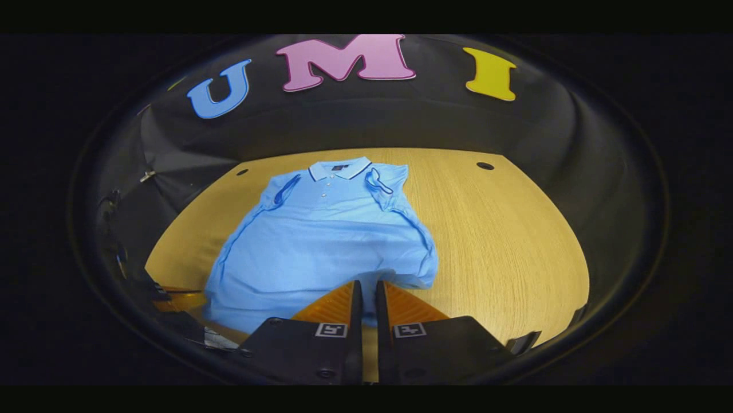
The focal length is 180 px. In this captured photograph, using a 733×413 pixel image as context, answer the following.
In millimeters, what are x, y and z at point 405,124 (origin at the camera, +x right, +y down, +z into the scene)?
(126, -358, 474)

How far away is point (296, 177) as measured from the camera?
1.441 ft

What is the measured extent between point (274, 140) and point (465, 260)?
76.1cm

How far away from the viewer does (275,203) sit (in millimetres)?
366

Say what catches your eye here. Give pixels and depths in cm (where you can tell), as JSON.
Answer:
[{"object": "table", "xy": [504, 241], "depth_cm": 24.3}, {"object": "shirt", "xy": [326, 241]}]

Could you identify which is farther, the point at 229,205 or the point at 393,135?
the point at 393,135

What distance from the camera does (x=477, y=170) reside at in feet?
1.422

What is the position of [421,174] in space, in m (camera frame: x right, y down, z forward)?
(0.147, -0.140, 0.435)

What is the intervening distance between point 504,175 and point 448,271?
18.13 inches

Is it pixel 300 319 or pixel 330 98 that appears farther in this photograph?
pixel 330 98

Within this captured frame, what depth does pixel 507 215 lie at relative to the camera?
288mm

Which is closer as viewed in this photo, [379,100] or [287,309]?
[287,309]

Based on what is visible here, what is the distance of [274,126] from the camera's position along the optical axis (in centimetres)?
47.9

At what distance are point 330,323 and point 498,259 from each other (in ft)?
0.934

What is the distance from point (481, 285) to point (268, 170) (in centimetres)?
71.7

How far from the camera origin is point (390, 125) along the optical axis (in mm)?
490

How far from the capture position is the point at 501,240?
0.246m

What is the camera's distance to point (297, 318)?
0.080 metres
